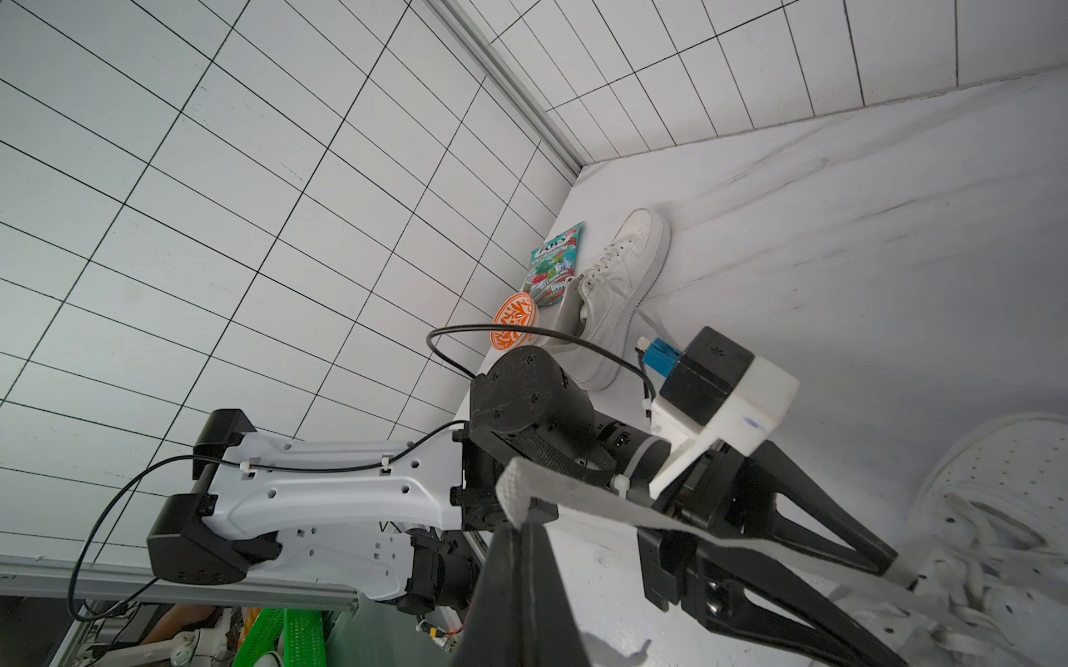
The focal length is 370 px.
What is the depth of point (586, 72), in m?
0.660
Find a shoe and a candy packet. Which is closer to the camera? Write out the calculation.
Shoe: at (606, 293), depth ≈ 51.6 cm
Candy packet: at (554, 258), depth ≈ 73.7 cm
Compare the depths: 51.6 < 73.7
Closer to the camera: shoe
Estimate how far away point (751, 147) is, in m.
0.542
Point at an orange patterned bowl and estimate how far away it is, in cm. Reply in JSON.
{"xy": [517, 311], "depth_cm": 71.9}
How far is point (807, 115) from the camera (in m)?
0.511
